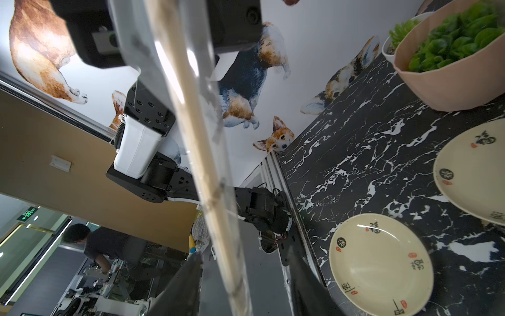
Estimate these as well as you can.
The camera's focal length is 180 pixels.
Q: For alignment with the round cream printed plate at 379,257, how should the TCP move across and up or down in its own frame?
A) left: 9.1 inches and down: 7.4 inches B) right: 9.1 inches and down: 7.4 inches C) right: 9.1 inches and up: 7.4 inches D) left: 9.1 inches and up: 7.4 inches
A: B)
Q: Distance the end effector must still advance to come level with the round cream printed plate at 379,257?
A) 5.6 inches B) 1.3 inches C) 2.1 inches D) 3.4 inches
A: A)
